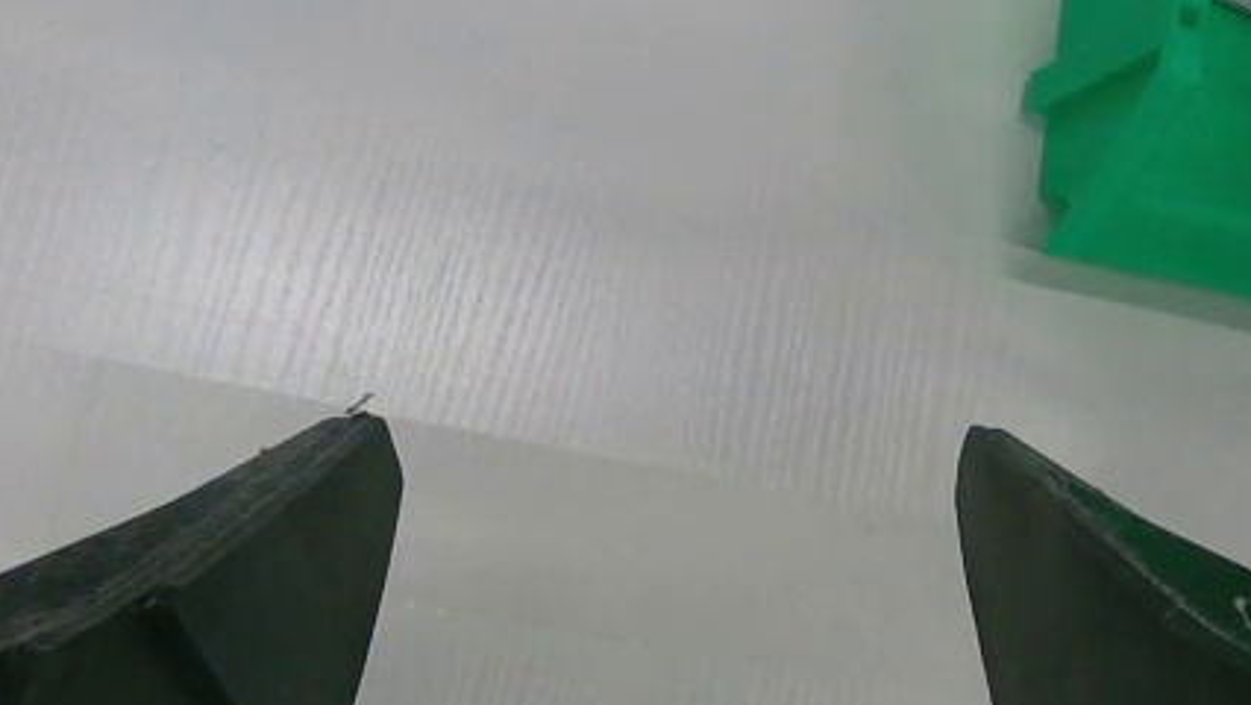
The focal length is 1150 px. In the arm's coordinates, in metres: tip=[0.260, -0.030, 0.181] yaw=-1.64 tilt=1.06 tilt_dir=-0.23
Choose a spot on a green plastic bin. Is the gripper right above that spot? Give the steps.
Green plastic bin: at (1228, 154)
Where the gripper would land: (530, 459)
Gap right in the picture ≈ 0.226 m
Gap up in the picture ≈ 0.103 m
Picture right, in the arm's axes = (cos(yaw), sin(yaw)) = (cos(-1.64), sin(-1.64)) = (-0.069, -0.998)
Picture up, in the arm's axes = (-sin(yaw), cos(yaw)) = (0.998, -0.069)
Move = gap right × picture right + gap up × picture up = 0.226 × (-0.069, -0.998) + 0.103 × (0.998, -0.069) = (0.087, -0.233) m
Goal = tip + move = (0.260, -0.030) + (0.087, -0.233) = (0.347, -0.263) m
Distance to move = √(0.087² + (-0.233)²) = 0.249 m
Lined up (within 0.02 m)? 0.249 ≥ 0.02, so no
